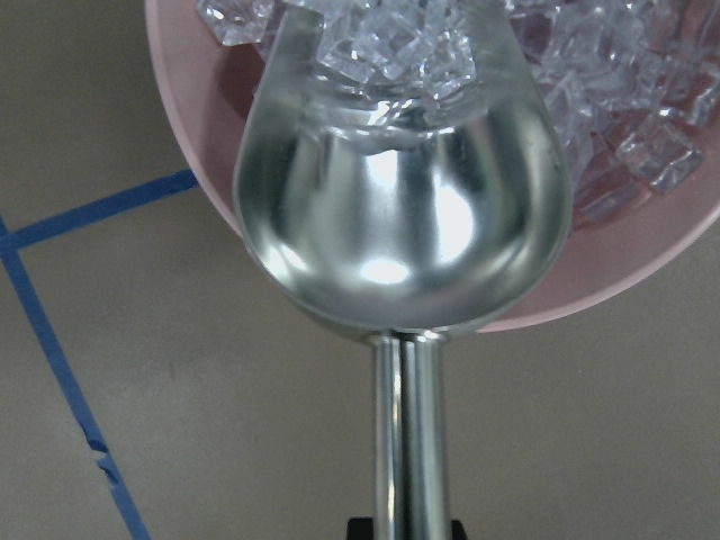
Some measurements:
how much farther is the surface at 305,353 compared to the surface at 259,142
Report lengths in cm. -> 12.9cm.
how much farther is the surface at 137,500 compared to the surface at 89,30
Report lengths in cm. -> 4.9cm.
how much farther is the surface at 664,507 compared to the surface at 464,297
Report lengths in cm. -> 15.5cm.
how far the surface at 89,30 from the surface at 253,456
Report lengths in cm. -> 23.6cm.
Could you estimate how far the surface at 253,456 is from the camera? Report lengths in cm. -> 29.2cm.
